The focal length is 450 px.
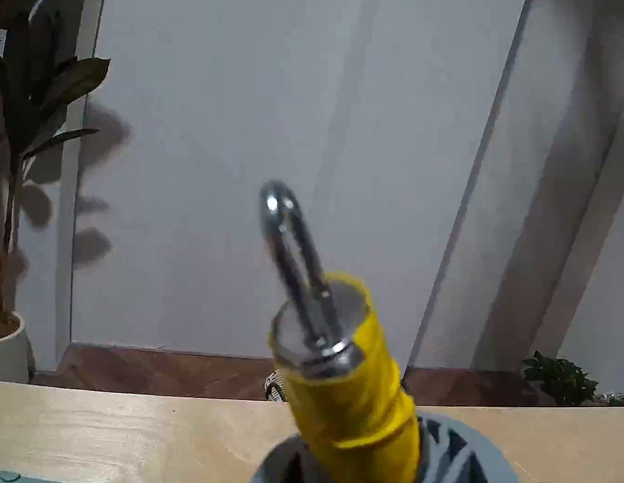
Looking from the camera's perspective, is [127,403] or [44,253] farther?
[44,253]

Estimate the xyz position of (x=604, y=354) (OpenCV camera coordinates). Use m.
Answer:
(1.503, 0.572, 2.046)

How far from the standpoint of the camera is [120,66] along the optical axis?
4.841 ft

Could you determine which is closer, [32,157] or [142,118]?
[32,157]

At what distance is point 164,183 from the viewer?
63.56 inches

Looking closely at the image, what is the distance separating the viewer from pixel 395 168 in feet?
5.052

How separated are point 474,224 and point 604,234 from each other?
0.616 m

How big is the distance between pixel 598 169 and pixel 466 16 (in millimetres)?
1050

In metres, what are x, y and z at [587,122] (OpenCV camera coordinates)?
(1.205, -0.556, 1.832)

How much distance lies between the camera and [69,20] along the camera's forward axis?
122.5 centimetres

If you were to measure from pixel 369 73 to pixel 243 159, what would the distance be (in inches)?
20.65

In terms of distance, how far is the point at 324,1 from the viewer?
1.511 m

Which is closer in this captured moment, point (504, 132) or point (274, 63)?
point (274, 63)

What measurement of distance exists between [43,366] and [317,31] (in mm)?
1453

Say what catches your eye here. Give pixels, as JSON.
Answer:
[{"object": "knife", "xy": [355, 407]}]

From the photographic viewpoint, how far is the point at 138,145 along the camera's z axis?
5.124ft

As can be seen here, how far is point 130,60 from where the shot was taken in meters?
1.475

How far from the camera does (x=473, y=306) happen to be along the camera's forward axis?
79.76 inches
